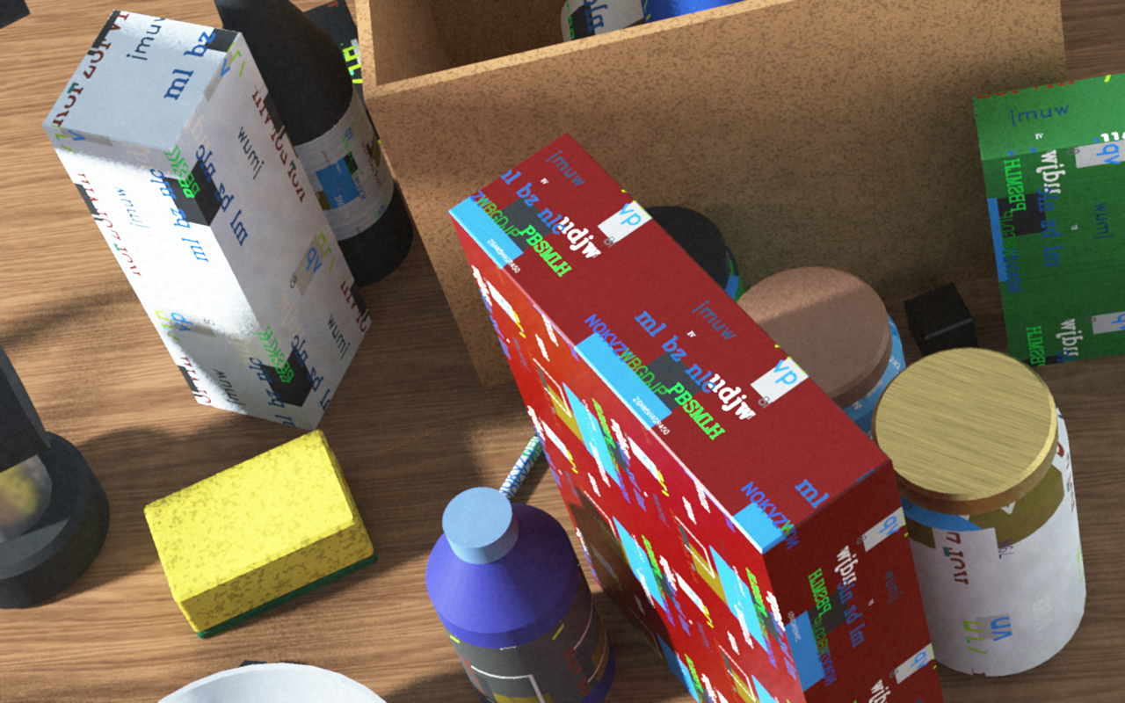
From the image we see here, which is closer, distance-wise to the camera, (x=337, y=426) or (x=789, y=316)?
(x=789, y=316)

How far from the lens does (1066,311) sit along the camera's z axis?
125.7 cm

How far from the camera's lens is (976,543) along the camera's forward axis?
1108 millimetres

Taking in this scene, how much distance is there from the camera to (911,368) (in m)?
1.128

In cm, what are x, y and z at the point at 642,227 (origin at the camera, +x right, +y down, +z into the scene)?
(3.0, -4.7, 102.6)

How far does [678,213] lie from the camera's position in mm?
1245

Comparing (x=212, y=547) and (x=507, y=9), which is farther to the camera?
(x=507, y=9)

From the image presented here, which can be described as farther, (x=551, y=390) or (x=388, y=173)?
(x=388, y=173)

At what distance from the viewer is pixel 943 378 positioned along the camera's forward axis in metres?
1.122

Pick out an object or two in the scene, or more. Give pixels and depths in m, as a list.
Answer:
- sponge [259,534]: 1.284 m
- bottle [518,604]: 1.158 m

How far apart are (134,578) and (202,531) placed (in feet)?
0.201

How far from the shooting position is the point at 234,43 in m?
1.217

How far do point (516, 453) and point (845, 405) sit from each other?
0.719ft

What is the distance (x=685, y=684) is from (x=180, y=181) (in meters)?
0.317

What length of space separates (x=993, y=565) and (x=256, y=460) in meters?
0.375

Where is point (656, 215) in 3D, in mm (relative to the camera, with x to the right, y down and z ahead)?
(43, -62, 1247)

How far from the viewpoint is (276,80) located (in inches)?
50.77

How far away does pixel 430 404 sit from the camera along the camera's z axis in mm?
1356
